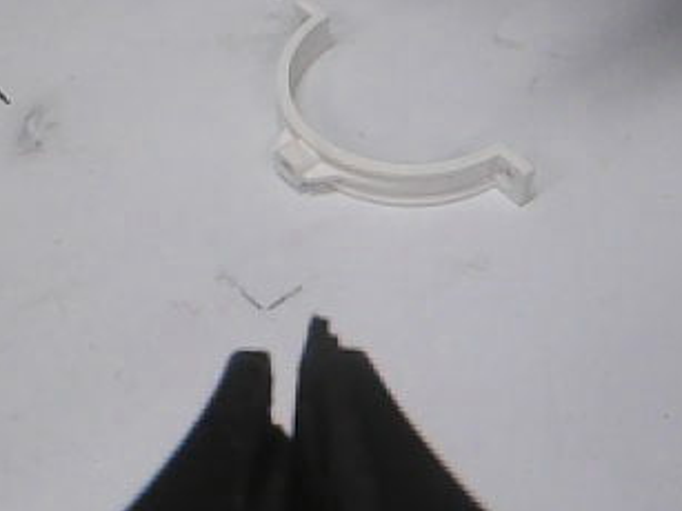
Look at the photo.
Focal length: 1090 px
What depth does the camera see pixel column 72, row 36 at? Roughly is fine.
about 0.53 metres
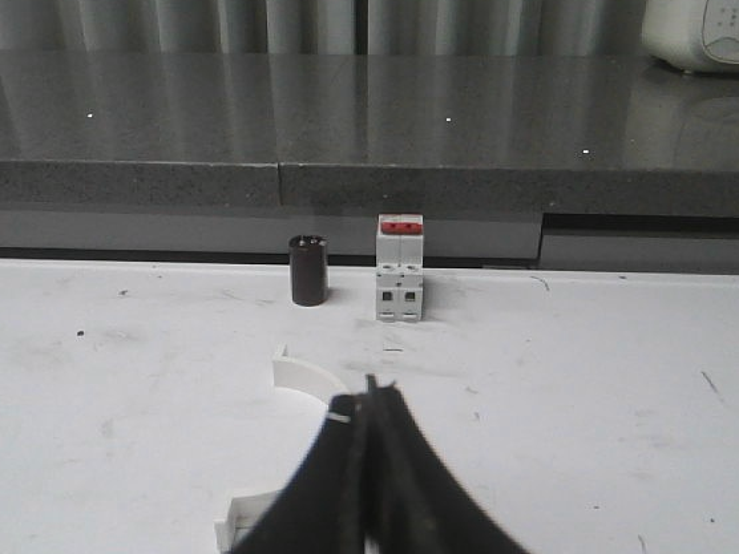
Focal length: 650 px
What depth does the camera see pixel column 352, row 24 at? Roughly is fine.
about 1.10 metres
